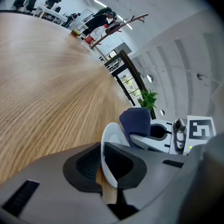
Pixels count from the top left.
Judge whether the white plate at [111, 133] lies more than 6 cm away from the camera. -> Yes
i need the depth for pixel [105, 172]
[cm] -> 10.0 cm
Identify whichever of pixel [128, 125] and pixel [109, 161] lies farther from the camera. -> Pixel [128, 125]
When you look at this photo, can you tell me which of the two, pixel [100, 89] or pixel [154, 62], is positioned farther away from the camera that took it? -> Pixel [154, 62]
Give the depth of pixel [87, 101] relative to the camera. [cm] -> 13.8 cm
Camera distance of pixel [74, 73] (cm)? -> 13.3 cm
